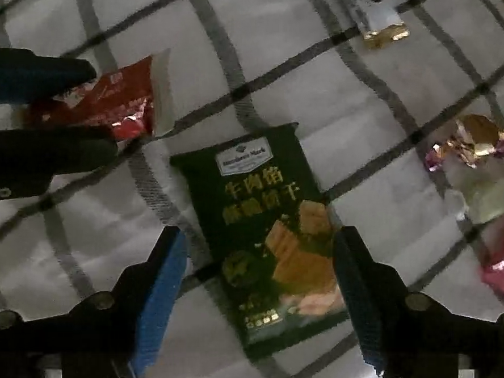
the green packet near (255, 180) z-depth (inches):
5
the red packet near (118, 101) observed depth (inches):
4
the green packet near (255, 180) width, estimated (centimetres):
5
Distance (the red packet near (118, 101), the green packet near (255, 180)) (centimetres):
6
